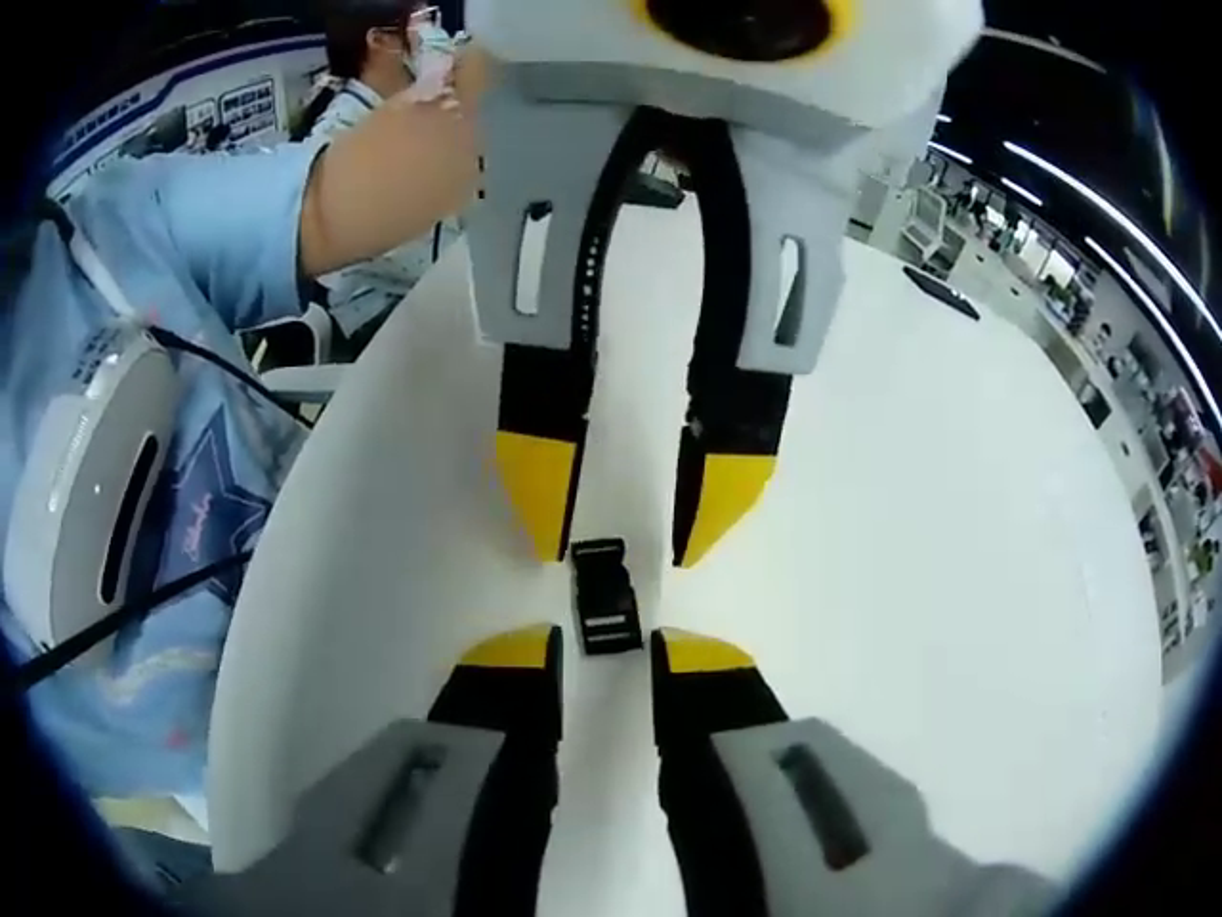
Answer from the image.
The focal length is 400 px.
**need width of the buckle
Measure in mm. Roughly is fine.**
19 mm.

**distance camera the buckle
Measure in mm. Roughly is fine.**
127 mm.

